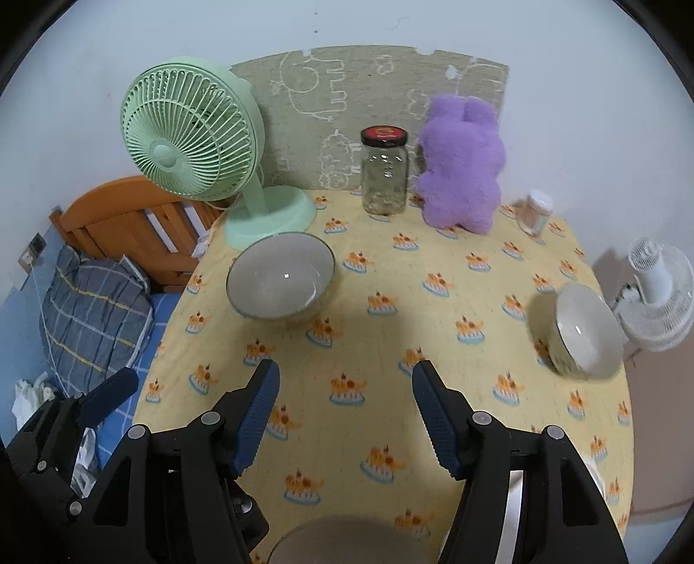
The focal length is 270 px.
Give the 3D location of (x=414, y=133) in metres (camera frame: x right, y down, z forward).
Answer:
(0.117, -0.278, 0.381)

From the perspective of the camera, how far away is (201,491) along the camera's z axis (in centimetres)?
4.5

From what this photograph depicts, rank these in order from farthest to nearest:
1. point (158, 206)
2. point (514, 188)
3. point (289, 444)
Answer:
point (158, 206) → point (514, 188) → point (289, 444)

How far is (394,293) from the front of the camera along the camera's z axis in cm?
34.0

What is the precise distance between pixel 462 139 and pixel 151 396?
0.560 meters

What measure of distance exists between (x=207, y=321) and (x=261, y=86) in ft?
1.293

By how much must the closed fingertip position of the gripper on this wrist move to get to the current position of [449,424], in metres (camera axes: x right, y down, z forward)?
(0.032, 0.003, -0.056)

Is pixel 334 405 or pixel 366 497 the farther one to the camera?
pixel 334 405

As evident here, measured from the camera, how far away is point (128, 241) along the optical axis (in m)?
0.652

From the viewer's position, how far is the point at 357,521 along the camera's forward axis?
0.624ft

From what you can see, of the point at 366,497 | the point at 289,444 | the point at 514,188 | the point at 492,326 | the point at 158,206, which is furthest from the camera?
the point at 158,206

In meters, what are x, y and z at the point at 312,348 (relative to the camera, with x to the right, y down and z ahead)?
(-0.038, 0.059, 0.305)

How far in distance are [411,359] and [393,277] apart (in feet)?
0.389

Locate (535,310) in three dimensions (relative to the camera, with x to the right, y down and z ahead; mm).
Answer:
(266, 19, 304)

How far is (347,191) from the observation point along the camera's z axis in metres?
0.483

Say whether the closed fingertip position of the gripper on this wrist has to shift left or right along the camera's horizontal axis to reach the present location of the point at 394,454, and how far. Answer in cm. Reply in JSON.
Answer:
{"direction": "right", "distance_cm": 4.8}

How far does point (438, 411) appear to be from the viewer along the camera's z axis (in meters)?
0.081

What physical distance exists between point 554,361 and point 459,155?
0.987 ft

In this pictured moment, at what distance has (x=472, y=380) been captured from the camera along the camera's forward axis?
264 mm

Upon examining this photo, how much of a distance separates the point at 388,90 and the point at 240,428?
46.0 centimetres

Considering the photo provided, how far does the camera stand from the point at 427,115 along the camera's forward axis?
0.350 m

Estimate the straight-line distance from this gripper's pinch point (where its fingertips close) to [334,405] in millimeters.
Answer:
156

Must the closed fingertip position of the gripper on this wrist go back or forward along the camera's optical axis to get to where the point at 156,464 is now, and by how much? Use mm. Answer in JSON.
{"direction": "back", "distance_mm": 76}

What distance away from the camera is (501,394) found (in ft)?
0.818

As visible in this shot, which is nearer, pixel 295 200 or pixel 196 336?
pixel 196 336

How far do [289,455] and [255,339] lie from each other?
0.147 meters

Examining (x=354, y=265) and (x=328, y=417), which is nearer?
(x=328, y=417)
